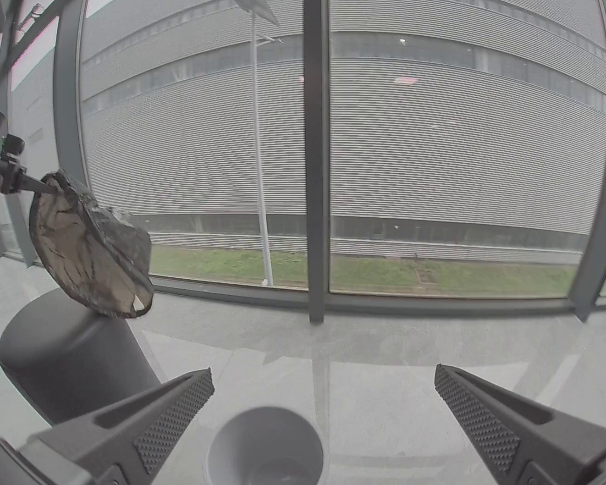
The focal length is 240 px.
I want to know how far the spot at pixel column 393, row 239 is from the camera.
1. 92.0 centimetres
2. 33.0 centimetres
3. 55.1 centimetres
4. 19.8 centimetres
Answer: 3
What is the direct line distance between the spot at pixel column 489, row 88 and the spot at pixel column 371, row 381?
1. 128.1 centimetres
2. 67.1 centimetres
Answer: 2
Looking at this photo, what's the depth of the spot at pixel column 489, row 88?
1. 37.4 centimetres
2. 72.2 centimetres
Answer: 1
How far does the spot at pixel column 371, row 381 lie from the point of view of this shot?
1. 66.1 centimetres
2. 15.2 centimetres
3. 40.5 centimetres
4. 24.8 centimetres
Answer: 3
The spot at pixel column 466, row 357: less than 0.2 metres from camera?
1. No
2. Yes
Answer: 1
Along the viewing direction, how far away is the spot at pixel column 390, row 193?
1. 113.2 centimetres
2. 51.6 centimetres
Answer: 2
